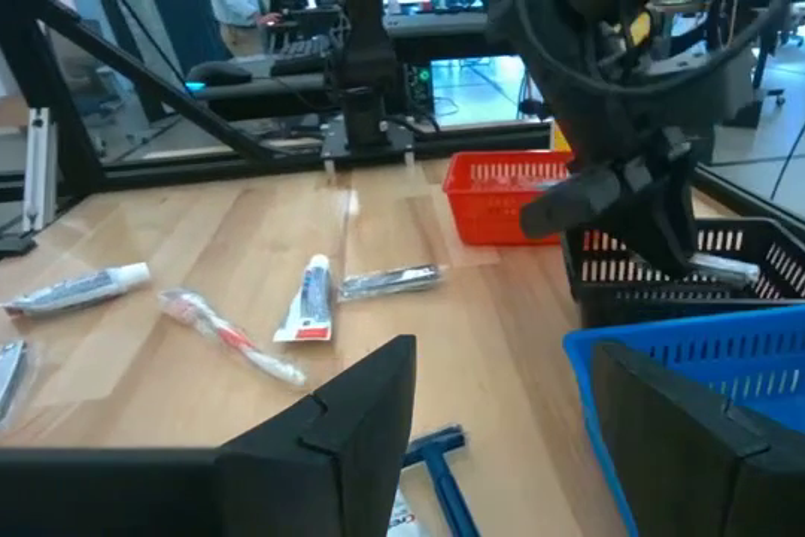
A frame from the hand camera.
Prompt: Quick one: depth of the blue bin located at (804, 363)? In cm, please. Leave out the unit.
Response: 25.2

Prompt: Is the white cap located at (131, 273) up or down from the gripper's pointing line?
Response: down

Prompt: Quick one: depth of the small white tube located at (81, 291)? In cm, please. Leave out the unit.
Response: 37.2

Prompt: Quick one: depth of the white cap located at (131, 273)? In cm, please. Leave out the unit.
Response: 39.3

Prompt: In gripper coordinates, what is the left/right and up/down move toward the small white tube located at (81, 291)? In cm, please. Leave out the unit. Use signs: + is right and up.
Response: -31.0, -8.9

